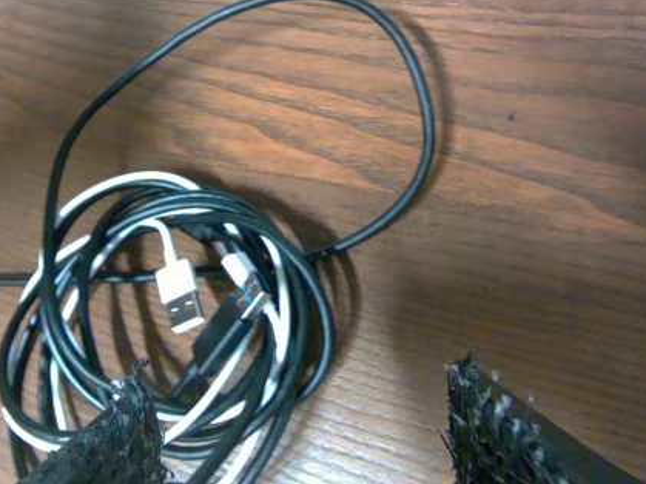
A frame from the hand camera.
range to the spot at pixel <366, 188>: 8 inches.
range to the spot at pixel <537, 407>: 7 inches.
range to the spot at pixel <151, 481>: 4 inches.
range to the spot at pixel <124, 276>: 8 inches.
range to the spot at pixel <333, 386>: 7 inches.
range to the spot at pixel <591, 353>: 7 inches.
